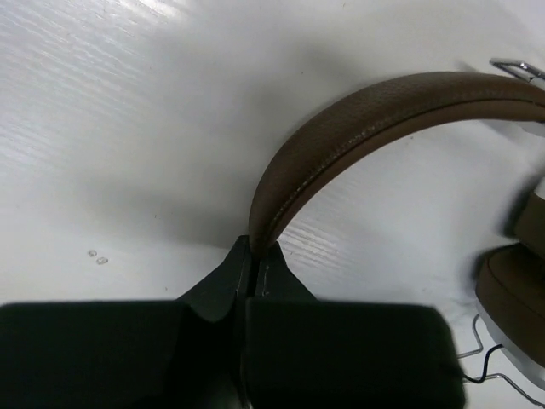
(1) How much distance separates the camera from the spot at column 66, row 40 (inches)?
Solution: 4.1 in.
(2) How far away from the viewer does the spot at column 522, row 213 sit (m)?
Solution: 0.165 m.
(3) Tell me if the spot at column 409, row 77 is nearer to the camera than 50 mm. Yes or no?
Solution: No.
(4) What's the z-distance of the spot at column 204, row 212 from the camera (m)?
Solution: 0.140 m.
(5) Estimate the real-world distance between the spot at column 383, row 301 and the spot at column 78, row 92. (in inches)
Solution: 6.8 in.
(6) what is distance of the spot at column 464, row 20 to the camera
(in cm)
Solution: 12.6 cm.
